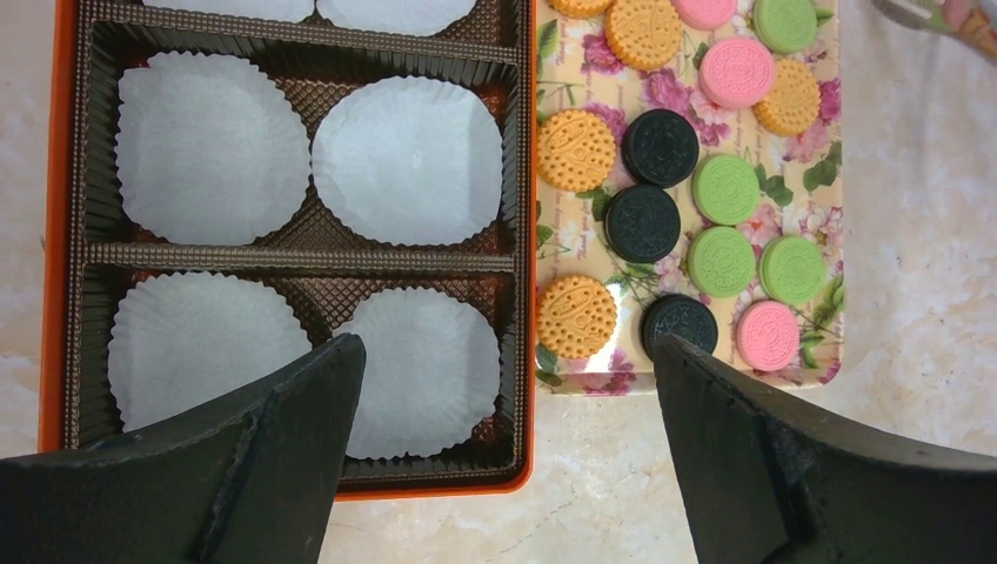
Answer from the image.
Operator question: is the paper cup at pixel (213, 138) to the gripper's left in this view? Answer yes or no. Yes.
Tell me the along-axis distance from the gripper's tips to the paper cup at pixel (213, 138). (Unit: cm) 14.5 centimetres.
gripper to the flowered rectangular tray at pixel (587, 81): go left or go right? Right.
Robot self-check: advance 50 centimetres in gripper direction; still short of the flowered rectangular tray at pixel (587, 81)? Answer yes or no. No.
